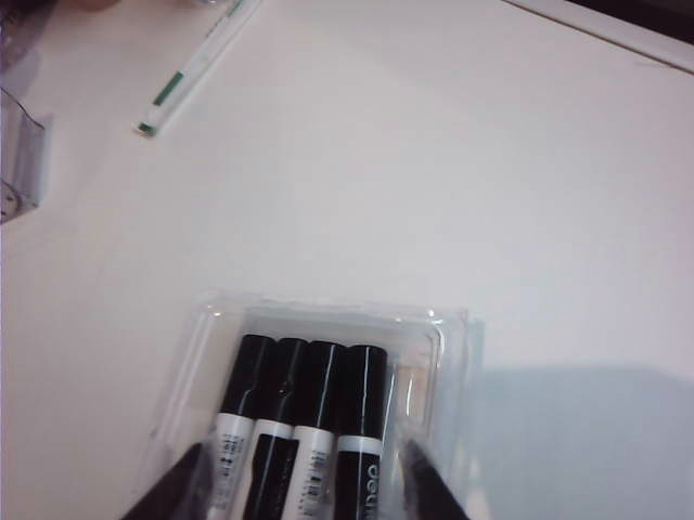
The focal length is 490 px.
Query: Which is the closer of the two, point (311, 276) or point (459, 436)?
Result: point (459, 436)
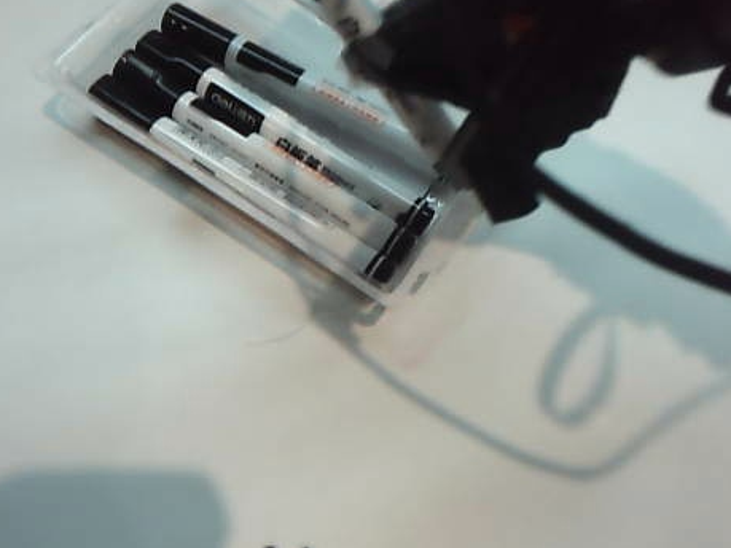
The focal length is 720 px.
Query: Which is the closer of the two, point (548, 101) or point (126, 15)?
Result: point (548, 101)
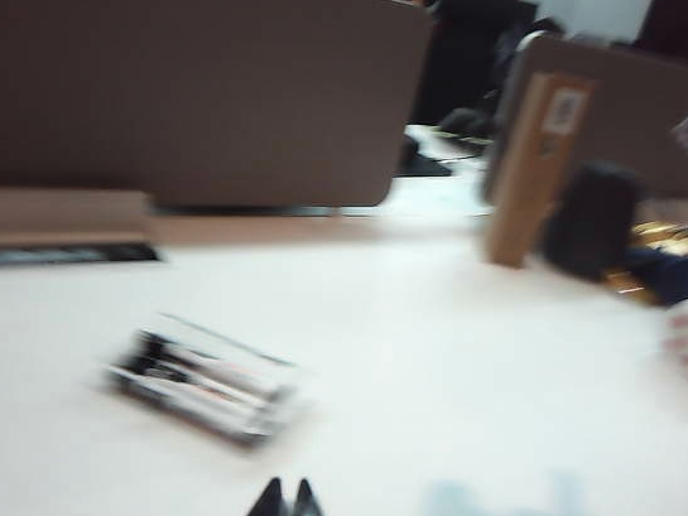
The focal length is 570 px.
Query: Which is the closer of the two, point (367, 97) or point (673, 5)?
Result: point (367, 97)
